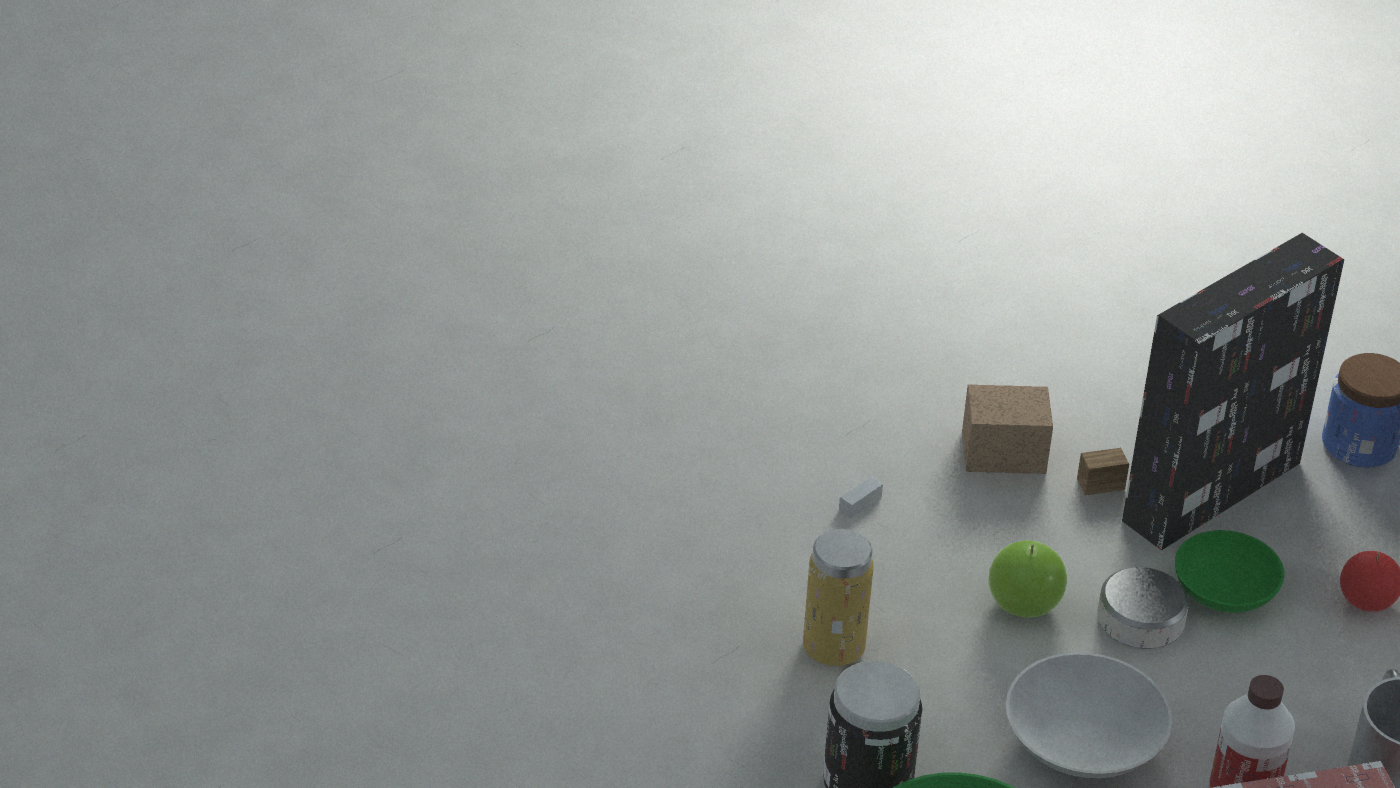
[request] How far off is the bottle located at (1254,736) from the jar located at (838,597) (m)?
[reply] My estimate is 0.40 meters.
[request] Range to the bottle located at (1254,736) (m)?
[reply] 2.76 meters or so.
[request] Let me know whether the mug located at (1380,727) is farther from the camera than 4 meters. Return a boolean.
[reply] false
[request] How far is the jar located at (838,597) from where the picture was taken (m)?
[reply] Its depth is about 2.89 meters.
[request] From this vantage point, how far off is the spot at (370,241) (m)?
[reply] Estimated at 3.43 meters.
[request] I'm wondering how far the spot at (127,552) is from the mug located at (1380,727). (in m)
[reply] roughly 1.21 meters
